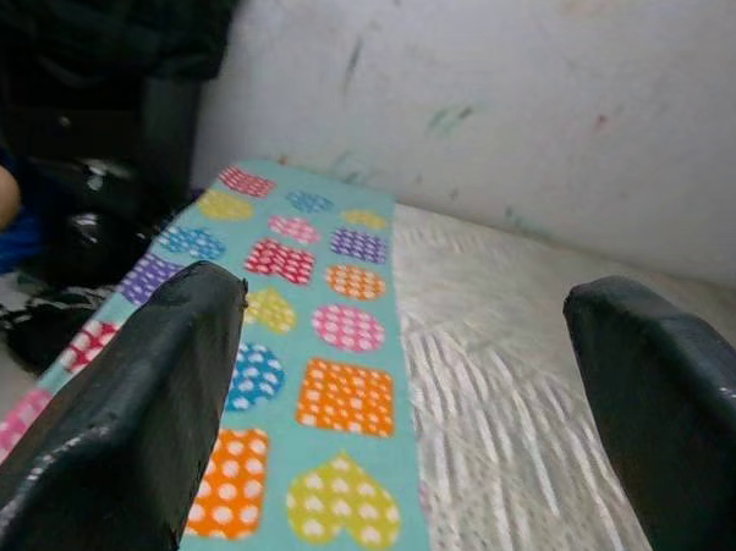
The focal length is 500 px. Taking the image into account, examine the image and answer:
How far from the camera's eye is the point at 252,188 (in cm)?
117.0

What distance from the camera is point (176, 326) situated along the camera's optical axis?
0.235ft

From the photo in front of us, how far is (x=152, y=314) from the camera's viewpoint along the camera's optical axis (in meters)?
0.074

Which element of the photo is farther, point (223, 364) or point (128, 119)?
point (128, 119)

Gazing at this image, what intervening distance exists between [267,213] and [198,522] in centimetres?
71.7

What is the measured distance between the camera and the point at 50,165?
1035 mm

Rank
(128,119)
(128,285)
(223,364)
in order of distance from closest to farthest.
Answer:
(223,364) < (128,285) < (128,119)

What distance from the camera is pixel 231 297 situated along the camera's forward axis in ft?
0.292

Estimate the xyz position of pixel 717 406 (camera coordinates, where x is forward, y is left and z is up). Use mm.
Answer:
(62, -44, -16)

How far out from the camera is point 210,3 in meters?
0.960

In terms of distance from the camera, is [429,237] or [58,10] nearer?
[58,10]

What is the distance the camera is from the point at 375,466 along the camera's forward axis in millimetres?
580

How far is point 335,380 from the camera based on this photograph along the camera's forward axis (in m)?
0.689

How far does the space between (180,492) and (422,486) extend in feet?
1.806

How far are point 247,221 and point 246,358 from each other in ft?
1.368

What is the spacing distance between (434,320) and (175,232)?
1.630 feet

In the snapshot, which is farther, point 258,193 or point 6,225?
point 258,193

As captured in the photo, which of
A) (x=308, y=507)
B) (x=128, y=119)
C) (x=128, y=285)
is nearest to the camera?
(x=308, y=507)

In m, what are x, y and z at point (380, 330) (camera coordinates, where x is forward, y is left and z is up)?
(0.826, -0.021, -0.091)

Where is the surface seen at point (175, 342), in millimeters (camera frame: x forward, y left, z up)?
(69, 27, -9)

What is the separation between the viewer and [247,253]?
0.916 meters

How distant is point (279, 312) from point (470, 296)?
42.0cm

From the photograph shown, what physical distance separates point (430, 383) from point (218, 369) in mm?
685
